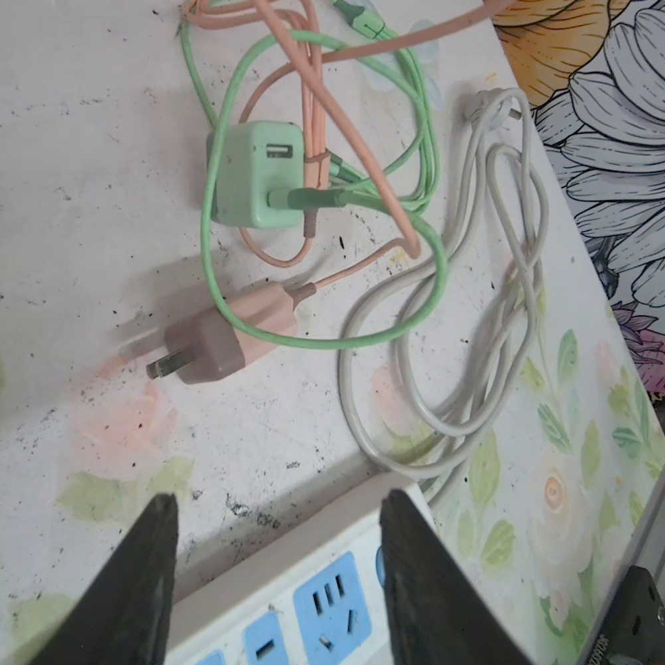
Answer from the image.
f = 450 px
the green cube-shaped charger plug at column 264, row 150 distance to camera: 19.6 cm
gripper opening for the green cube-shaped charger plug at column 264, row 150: 3.9 cm
